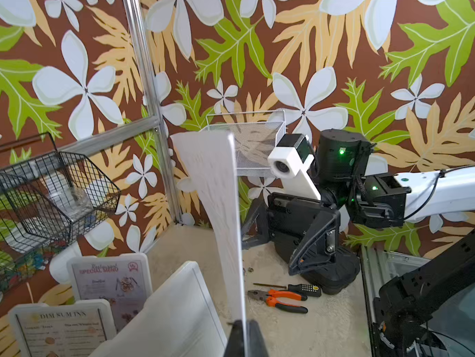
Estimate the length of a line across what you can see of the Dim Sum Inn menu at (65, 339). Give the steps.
True span ~ 18.0 cm
Endpoints: (21, 355), (113, 323)
Span in pixels = sqrt((113 - 21)**2 + (355 - 323)**2) = 97 px
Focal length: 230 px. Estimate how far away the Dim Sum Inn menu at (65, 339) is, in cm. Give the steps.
Distance from the camera = focal length * true span / span in pixels = 230 * 18.0 / 97 = 42.7 cm
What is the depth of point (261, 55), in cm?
62.7
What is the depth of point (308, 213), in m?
0.299
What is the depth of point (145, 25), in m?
0.696
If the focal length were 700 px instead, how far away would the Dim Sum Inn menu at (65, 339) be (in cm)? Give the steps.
Distance from the camera = focal length * true span / span in pixels = 700 * 18.0 / 97 = 129.9 cm
